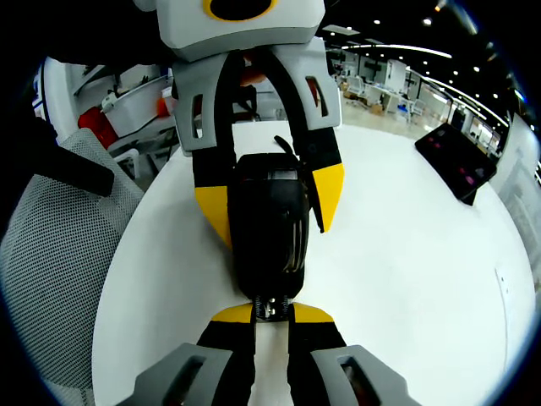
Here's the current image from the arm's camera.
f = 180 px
- Estimate the camera's range to pixel (247,299). I need it in millimetres. Leave out the unit.
= 133
- Which is farther away in this picture, pixel (394,200) or pixel (181,154)?
= pixel (181,154)
- Which object has the greater depth, pixel (157,219) or pixel (375,154)?
= pixel (375,154)
- Along the viewing direction, how far away is pixel (207,144)? I need it in millimetres. Leave out the unit.
= 93
- Now find how far pixel (207,144) is from pixel (375,154). I need it in millimetres. Leave out the unit.
= 319
- Please report the distance between the lens and pixel (157,148). I need it in millimetres. Leave out the unit.
= 1086
